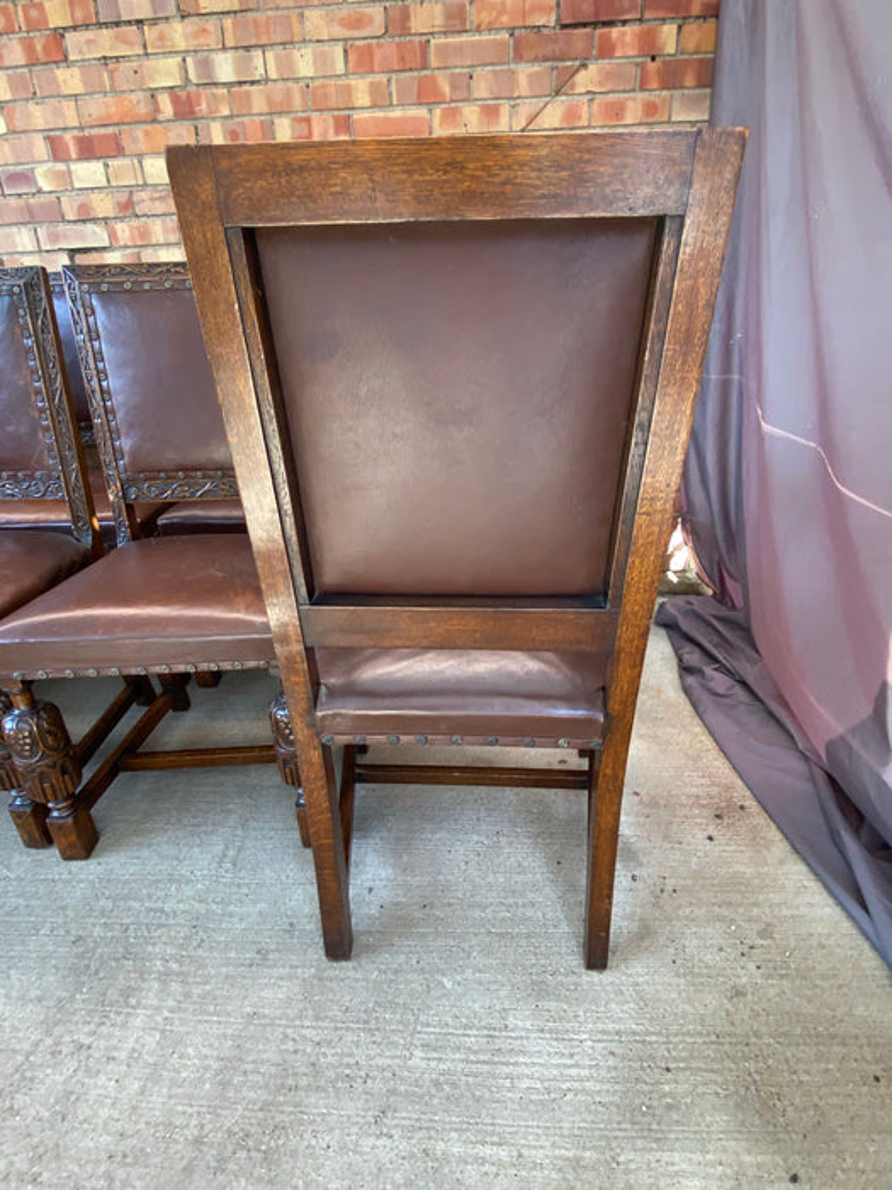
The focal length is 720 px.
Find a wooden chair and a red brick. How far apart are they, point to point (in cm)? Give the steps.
Wooden chair: at (461, 436), depth ≈ 84.6 cm
Red brick: at (553, 45), depth ≈ 207.2 cm
Offset in the image plane ≈ 143.0 cm
Depth offset = 207.2 - 84.6 = 122.6 cm
Total distance = sqrt(offset in the image plane^2 + depth offset^2) = sqrt(143.0^2 + 122.6^2) = 188.4 cm
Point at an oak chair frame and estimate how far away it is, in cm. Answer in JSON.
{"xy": [651, 436], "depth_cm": 82.4}
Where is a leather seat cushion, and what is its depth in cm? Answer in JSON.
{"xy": [462, 692], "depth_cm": 103.4}
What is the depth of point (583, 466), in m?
0.860
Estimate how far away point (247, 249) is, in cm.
76.1
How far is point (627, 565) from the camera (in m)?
0.903
